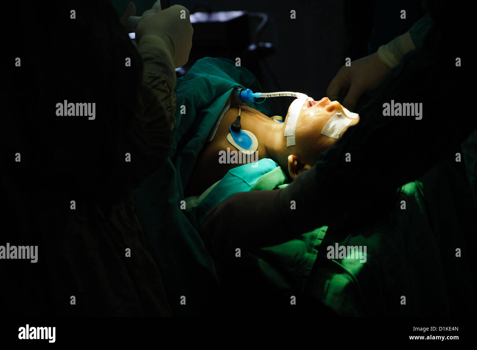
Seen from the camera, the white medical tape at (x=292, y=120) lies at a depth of 32.8in.
